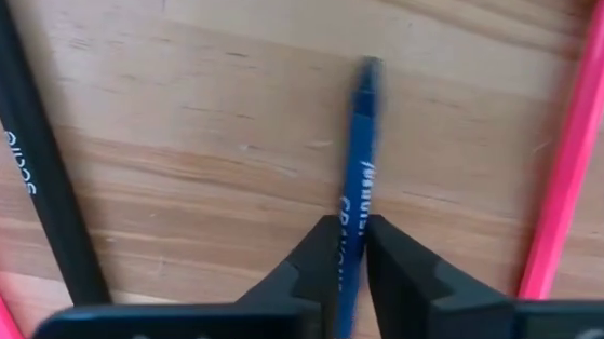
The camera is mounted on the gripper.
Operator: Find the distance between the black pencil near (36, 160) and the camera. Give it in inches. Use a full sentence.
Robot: Along the camera's viewing axis, the black pencil near (36, 160) is 3.8 inches out.
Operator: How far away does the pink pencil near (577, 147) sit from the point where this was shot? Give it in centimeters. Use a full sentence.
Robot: The camera sees the pink pencil near (577, 147) at a depth of 9.1 centimeters.
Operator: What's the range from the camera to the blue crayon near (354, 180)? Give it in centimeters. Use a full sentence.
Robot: The depth of the blue crayon near (354, 180) is 9.6 centimeters.
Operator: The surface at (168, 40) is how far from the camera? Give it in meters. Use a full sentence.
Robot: The range from the camera to the surface at (168, 40) is 0.091 meters.
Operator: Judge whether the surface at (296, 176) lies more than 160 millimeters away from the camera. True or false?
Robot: False
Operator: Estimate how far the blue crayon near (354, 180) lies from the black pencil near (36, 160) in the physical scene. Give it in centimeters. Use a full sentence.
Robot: The actual distance between the black pencil near (36, 160) and the blue crayon near (354, 180) is close to 8.6 centimeters.
